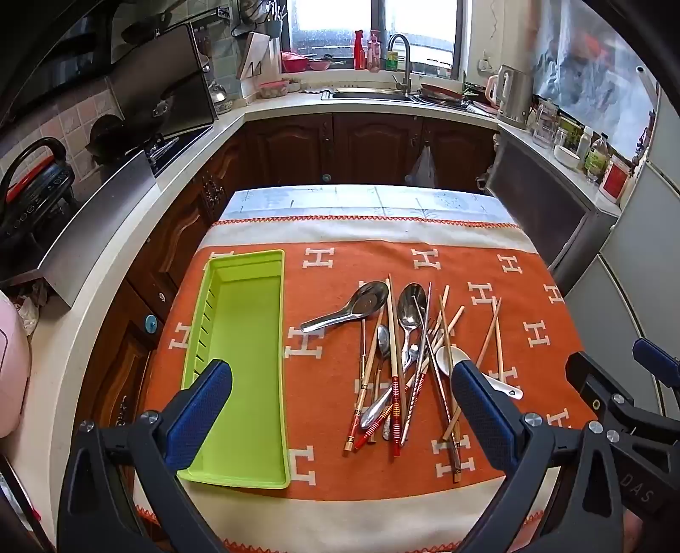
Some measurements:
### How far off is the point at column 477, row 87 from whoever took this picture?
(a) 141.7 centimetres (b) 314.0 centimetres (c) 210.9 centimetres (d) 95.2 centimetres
d

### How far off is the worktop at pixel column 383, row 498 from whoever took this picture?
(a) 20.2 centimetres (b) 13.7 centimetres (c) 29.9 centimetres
a

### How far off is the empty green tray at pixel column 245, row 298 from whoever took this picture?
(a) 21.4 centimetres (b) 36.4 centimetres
b

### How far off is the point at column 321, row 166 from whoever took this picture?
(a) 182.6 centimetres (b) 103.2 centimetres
b

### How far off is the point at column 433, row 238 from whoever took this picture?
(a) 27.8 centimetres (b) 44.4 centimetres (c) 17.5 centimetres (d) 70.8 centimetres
b

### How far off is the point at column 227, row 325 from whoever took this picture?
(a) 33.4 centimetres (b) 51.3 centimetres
a

